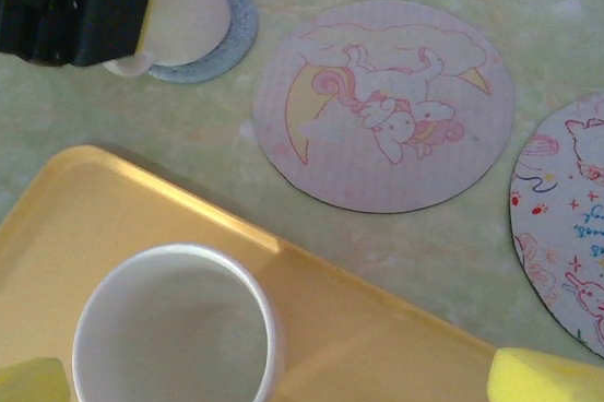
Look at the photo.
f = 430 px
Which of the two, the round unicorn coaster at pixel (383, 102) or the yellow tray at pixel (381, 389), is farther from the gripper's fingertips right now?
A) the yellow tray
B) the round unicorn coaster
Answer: B)
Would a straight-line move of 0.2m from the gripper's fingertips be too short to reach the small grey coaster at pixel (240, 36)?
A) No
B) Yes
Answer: B)
